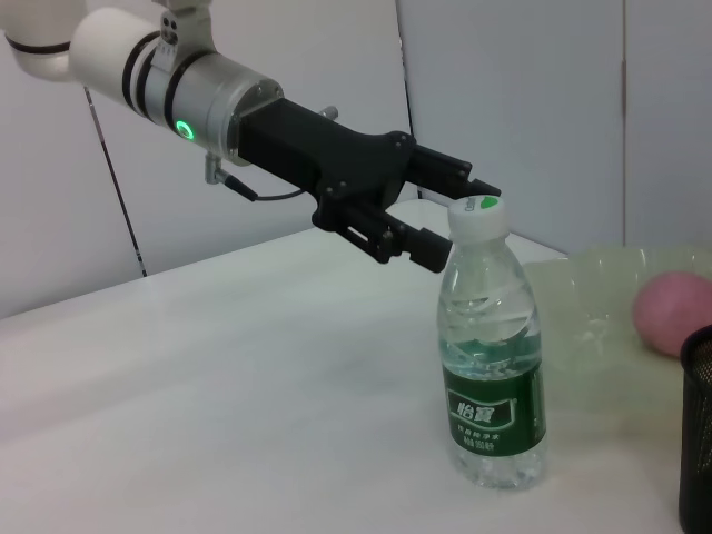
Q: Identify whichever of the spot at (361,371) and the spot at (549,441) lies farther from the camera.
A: the spot at (361,371)
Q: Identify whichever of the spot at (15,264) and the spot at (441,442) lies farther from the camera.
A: the spot at (15,264)
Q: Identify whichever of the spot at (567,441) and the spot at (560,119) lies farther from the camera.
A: the spot at (560,119)
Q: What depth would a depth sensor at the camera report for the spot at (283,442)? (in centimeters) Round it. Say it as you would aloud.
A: fifty centimetres
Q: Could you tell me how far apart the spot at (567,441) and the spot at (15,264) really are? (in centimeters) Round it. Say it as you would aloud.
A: seventy centimetres
